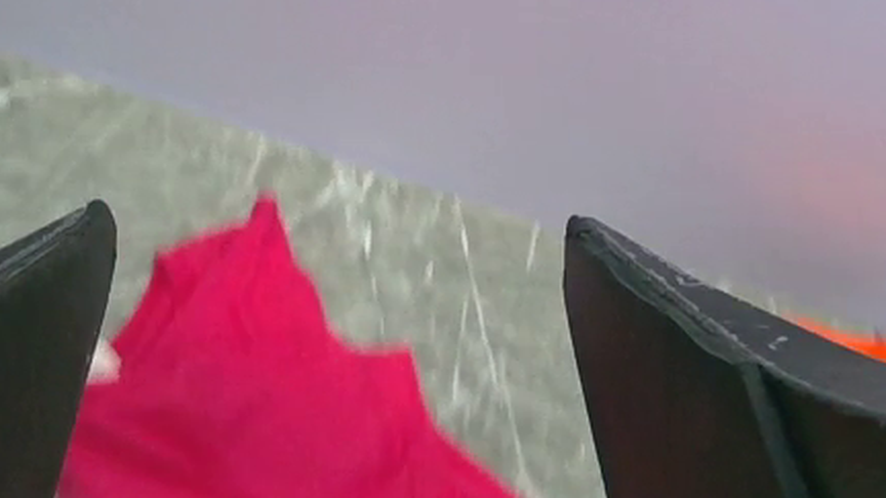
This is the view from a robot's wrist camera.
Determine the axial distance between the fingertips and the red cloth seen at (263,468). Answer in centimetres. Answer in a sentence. For the fingertips to be even with the red cloth, the arm must advance 7.6 cm.
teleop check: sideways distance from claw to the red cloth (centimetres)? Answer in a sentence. Lining my fingers up with the red cloth takes a sideways move of 6.1 cm to the left.
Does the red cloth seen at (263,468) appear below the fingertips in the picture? Yes.
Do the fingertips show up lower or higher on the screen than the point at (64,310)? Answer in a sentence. The fingertips are higher in the picture.
